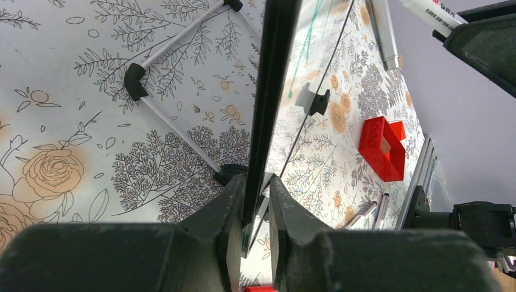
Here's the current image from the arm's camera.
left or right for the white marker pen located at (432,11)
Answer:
Looks like right.
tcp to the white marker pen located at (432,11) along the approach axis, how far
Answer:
I'd say 2.2 in.
